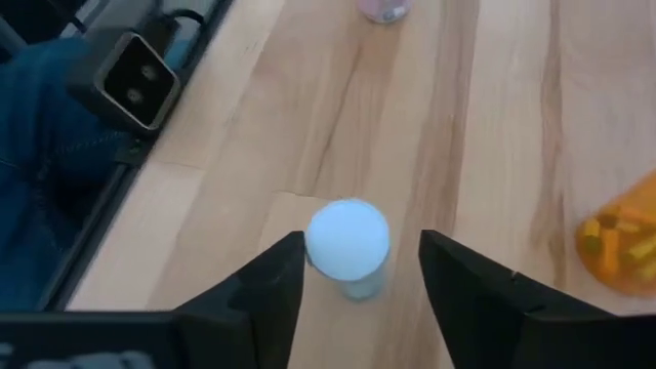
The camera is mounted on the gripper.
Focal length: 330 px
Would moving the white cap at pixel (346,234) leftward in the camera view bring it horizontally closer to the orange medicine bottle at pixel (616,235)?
No.

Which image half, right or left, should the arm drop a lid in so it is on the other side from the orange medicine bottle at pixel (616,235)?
Left.

